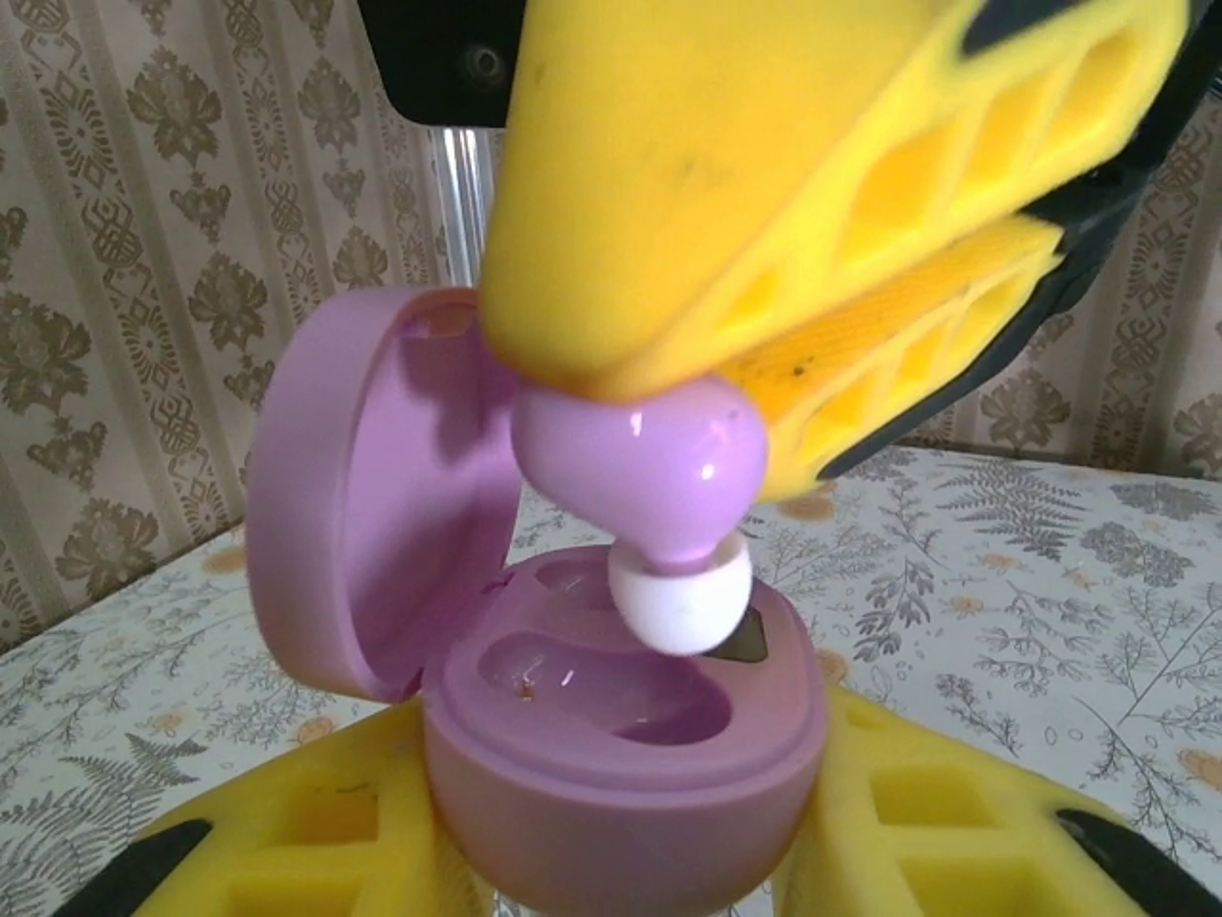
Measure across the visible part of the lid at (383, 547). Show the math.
Physical size ≈ 3.7 cm
Opposite edges: (383, 291), (383, 700)
Size in the image = 700 - 291 = 409 px
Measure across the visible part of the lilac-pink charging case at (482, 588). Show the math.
Physical size ≈ 5.8 cm
Opposite edges: (273, 382), (769, 872)
Size in the image = √((769 - 273)² + (872 - 382)²) = 697 px
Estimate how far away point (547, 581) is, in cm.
9.3
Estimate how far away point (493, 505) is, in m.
0.105
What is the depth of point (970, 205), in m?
0.059
